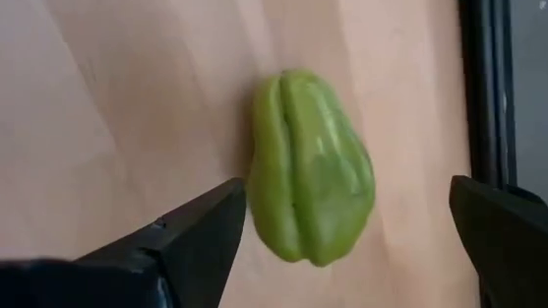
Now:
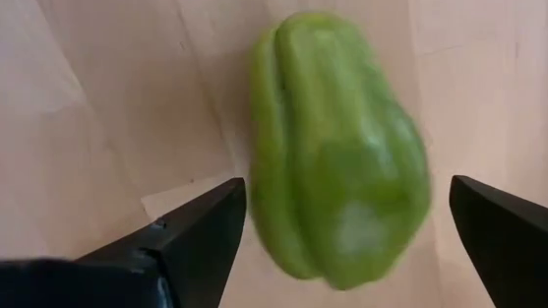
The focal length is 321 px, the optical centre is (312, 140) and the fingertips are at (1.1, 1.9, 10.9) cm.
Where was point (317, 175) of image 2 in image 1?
[311, 177]
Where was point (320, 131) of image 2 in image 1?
[312, 148]
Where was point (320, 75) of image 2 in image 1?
[312, 112]
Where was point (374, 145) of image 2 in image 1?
[344, 156]
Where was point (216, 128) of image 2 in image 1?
[215, 143]
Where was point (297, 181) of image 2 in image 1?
[296, 182]
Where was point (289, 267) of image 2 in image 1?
[284, 252]
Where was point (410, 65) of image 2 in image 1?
[353, 101]
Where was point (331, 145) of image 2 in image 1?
[318, 156]
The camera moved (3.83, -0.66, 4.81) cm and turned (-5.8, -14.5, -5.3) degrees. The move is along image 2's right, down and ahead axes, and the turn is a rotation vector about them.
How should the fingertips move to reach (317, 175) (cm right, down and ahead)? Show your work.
Match in image 1: (311, 177)
Lens distortion: small
Corrected for the turn = (311, 177) rotated by (5.8, 14.5, 5.3) degrees = (392, 148)
Shift in x = 392 − 317 = 75 px
Pixels from centre = 392 − 312 = 80 px
Depth = (focal length × move right − pixels from centre × move ahead) ÷ shift = (321 × 3.83 − 80 × 4.81) ÷ 75 = (1229.43 − 384.8) ÷ 75 = 844.63 ÷ 75 = 11.3 cm
Right of the camera = (x − centre x) × depth ÷ focal length = (317 − 312) × 11.3 ÷ 321 = 0.2 cm
Down from the camera = (y − centre y) × depth ÷ focal length = (175 − 140) × 11.3 ÷ 321 = 1.2 cm
Offset = (right, down, depth) − fingertips = (0.2, 1.2, 11.3) − (1.1, 1.9, 10.9) = (-0.9, -0.7, 0.4) cm
Between the fingers? maybe
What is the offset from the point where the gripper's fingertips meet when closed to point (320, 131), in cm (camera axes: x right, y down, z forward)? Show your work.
Match in image 1: (312, 148)
Lens distortion: small
Corrected for the turn = (312, 148) rotated by (5.8, 14.5, 5.3) degrees = (396, 119)
Shift in x = 396 − 320 = 76 px
Pixels from centre = 396 − 312 = 84 px
Depth = (focal length × move right − pixels from centre × move ahead) ÷ shift = (321 × 3.83 − 84 × 4.81) ÷ 76 = (1229.43 − 404.04) ÷ 76 = 825.39 ÷ 76 = 10.9 cm
Right of the camera = (x − centre x) × depth ÷ focal length = (320 − 312) × 10.9 ÷ 321 = 0.3 cm
Down from the camera = (y − centre y) × depth ÷ focal length = (131 − 140) × 10.9 ÷ 321 = -0.3 cm
Offset = (right, down, depth) − fingertips = (0.3, -0.3, 10.9) − (1.1, 1.9, 10.9) = (-0.8, -2.2, 0.0) cm
Between the fingers? no
